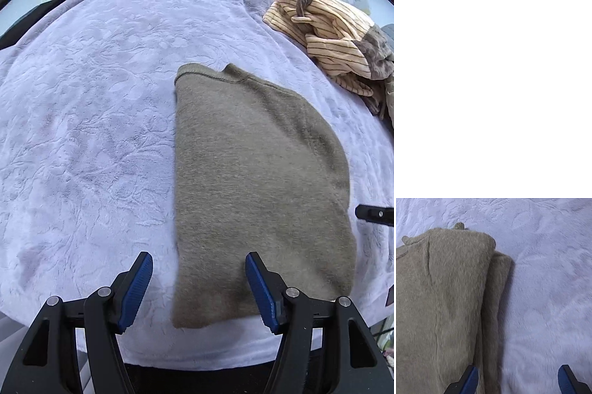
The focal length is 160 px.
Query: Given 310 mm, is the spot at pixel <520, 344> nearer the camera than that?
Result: yes
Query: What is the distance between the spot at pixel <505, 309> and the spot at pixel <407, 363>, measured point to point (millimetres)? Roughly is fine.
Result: roughly 147 mm
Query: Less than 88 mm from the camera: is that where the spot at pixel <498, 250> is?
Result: no
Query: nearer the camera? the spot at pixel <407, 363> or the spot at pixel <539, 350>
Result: the spot at pixel <539, 350>
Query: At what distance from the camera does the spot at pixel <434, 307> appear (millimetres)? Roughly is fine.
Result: roughly 167 mm
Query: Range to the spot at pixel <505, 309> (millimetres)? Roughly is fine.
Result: roughly 163 mm
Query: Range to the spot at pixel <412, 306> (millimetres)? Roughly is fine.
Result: roughly 189 mm
